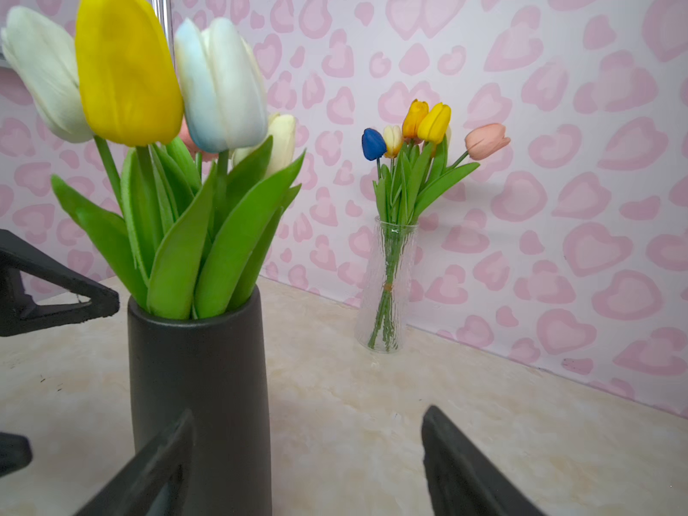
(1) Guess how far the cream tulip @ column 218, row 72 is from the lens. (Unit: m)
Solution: 0.104
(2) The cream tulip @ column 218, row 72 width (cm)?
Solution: 3.0
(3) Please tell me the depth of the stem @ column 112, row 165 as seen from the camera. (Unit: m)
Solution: 0.141
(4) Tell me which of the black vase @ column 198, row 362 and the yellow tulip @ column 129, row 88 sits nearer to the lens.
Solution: yellow tulip
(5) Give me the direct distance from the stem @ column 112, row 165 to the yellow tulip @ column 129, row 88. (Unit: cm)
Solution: 5.6
